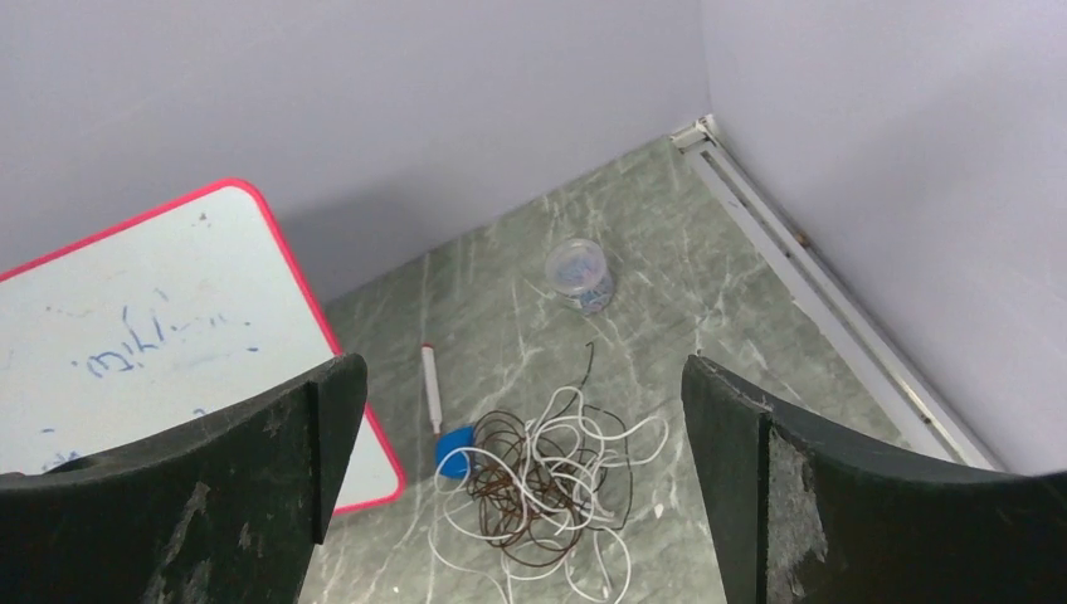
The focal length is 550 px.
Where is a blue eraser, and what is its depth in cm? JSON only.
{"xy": [457, 439], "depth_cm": 51.1}
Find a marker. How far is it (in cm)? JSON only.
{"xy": [428, 349], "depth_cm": 59.2}
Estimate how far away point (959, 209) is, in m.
0.34
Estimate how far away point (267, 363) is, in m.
0.45
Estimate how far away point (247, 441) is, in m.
0.09
